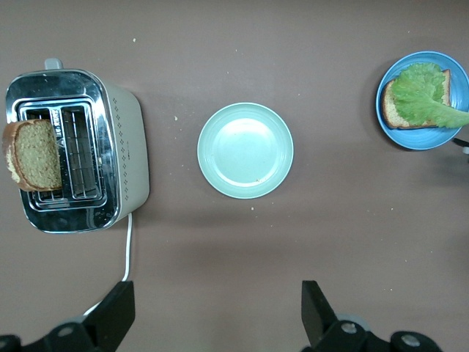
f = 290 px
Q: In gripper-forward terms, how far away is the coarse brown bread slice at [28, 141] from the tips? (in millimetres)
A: Around 239 millimetres
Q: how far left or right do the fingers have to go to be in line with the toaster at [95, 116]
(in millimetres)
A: Left 200 millimetres
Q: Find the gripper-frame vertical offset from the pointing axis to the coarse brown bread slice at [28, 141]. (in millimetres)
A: Up 95 millimetres
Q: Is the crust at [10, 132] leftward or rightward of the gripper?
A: Left
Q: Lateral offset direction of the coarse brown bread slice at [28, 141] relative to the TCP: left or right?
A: Left
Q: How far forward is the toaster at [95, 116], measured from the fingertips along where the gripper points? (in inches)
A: Around 10.5 inches
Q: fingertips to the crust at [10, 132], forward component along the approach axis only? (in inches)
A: Around 8.8 inches
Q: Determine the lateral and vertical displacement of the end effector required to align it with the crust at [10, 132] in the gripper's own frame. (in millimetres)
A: Left 294 millimetres and up 106 millimetres
